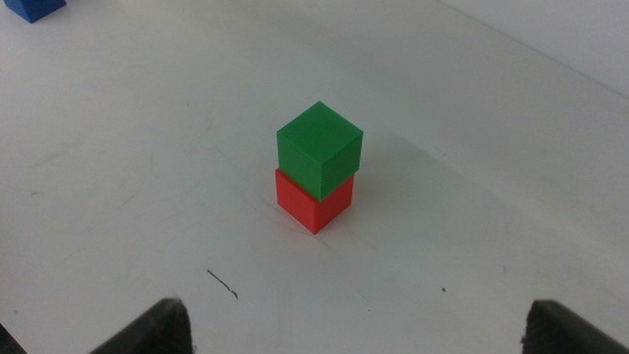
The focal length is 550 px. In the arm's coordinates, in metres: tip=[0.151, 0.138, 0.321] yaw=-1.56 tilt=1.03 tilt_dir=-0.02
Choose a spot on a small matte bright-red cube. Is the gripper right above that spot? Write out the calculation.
Small matte bright-red cube: at (315, 213)
Spot straight below the gripper: below the picture
Gap right in the picture ≈ -0.008 m
Gap up in the picture ≈ 0.236 m
Picture right, in the arm's axes = (cos(yaw), sin(yaw)) = (cos(-1.56), sin(-1.56)) = (0.011, -1.000)
Picture up, in the arm's axes = (-sin(yaw), cos(yaw)) = (1.000, 0.011)
Move = gap right · picture right + gap up · picture up = -0.008 · (0.011, -1.000) + 0.236 · (1.000, 0.011) = (0.236, 0.011) m
Goal = tip + move = (0.151, 0.138) + (0.236, 0.011) = (0.387, 0.149) m
Distance to move = √(0.236² + 0.011²) = 0.236 m
Lined up (within 0.02 m)? 0.236 ≥ 0.02, so no
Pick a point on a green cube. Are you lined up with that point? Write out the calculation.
Green cube: at (321, 140)
Spot straight below the gripper: below the picture
Gap right in the picture ≈ -0.005 m
Gap up in the picture ≈ 0.252 m
Picture right, in the arm's axes = (cos(yaw), sin(yaw)) = (cos(-1.56), sin(-1.56)) = (0.011, -1.000)
Picture up, in the arm's axes = (-sin(yaw), cos(yaw)) = (1.000, 0.011)
Move = gap right · picture right + gap up · picture up = -0.005 · (0.011, -1.000) + 0.252 · (1.000, 0.011) = (0.252, 0.008) m
Goal = tip + move = (0.151, 0.138) + (0.252, 0.008) = (0.403, 0.146) m
Distance to move = √(0.252² + 0.008²) = 0.252 m
Lined up (within 0.02 m)? 0.252 ≥ 0.02, so no
